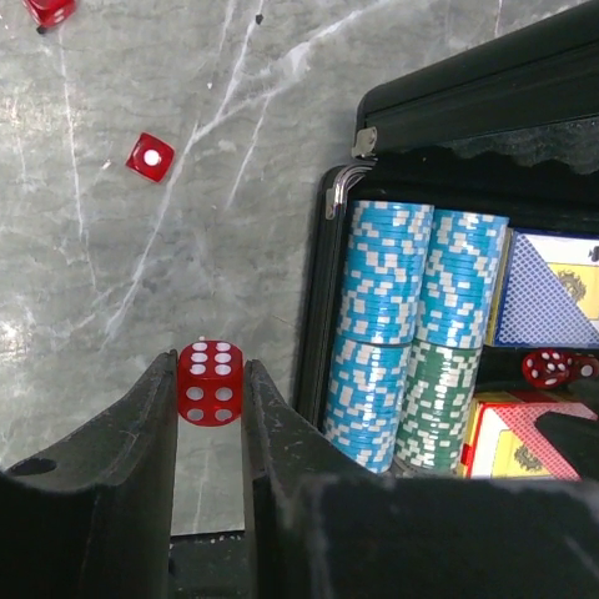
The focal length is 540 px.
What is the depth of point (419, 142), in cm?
19.3
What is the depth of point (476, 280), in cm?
26.4
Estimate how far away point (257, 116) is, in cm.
26.7
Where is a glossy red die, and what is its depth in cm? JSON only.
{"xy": [151, 155], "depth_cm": 24.2}
